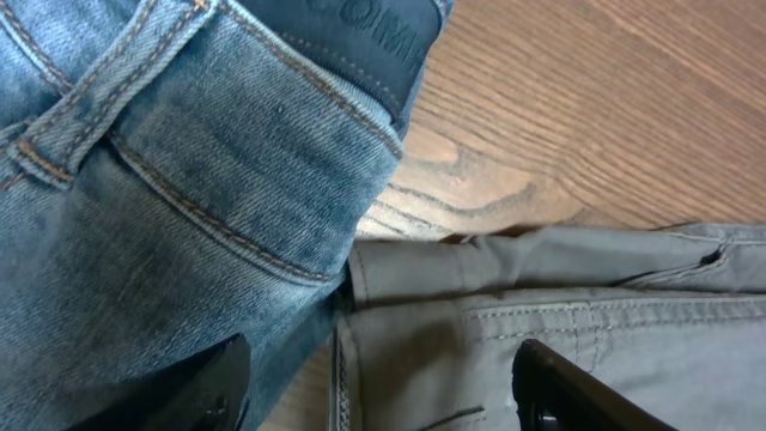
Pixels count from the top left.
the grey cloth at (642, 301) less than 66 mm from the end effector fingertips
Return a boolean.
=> false
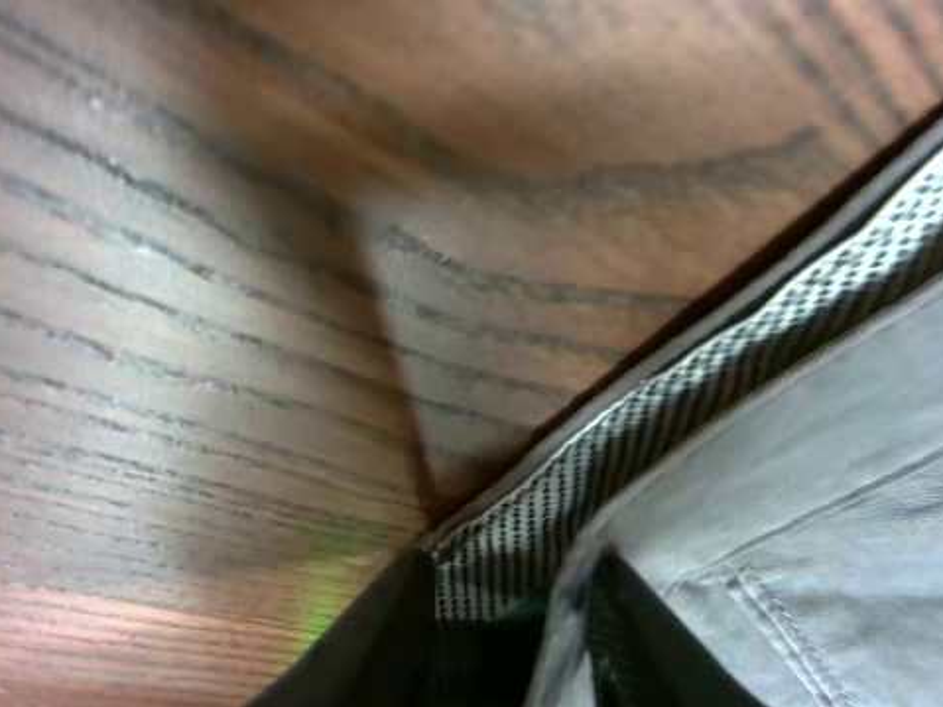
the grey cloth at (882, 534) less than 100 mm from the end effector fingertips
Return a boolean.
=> true
